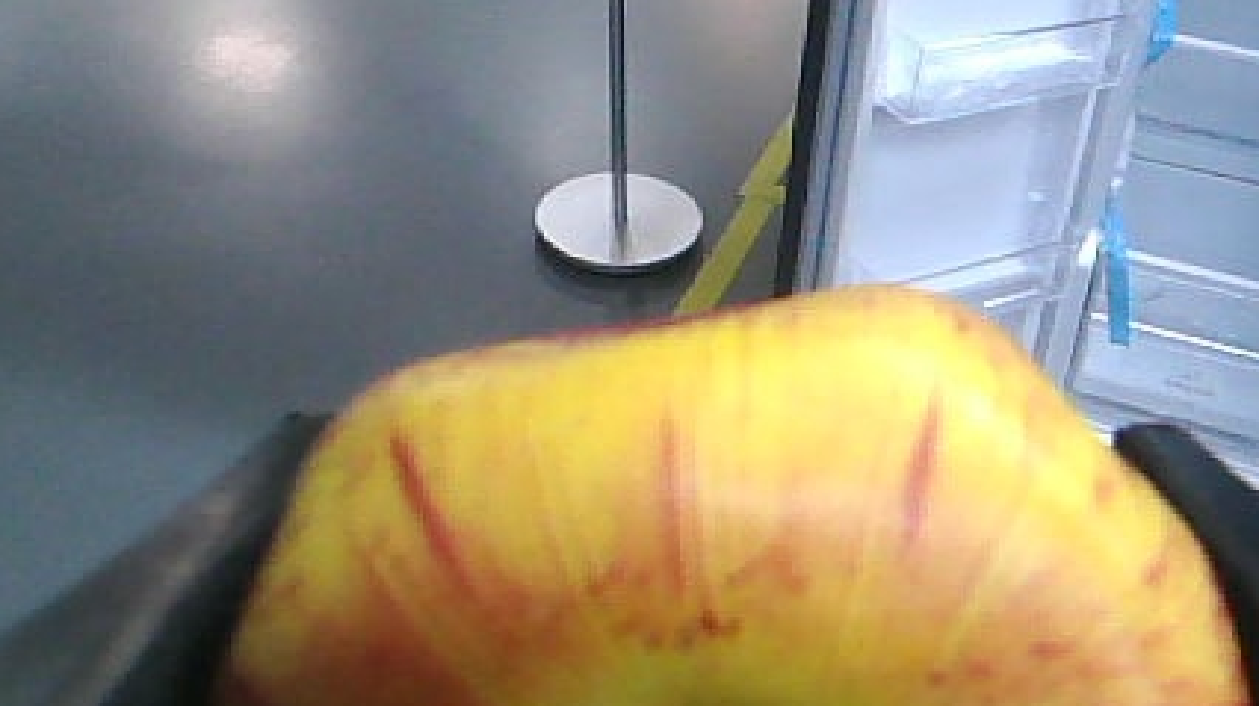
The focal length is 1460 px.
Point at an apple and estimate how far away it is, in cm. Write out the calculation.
Pixel: (775, 607)
Edges: (249, 601), (1222, 601)
Span in pixels = 1222 - 249 = 973 px
Actual span ~ 5.9 cm
Depth = focal length * actual span / span in pixels = 1460 * 5.9 / 973 = 8.9 cm
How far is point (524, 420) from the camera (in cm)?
8.7
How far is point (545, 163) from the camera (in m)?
2.587
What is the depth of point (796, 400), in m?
0.086
